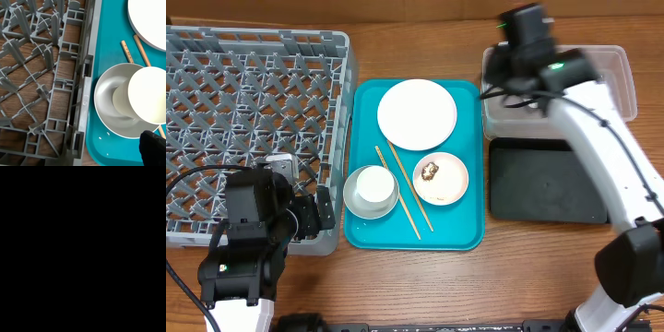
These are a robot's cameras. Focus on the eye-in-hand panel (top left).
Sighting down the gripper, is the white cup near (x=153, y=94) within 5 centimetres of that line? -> No.
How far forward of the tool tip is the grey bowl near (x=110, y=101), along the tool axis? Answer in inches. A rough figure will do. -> Approx. 7 inches.
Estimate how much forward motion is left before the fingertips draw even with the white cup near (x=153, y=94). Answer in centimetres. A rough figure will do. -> Approx. 11 centimetres.
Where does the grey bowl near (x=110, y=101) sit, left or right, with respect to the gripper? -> Right.
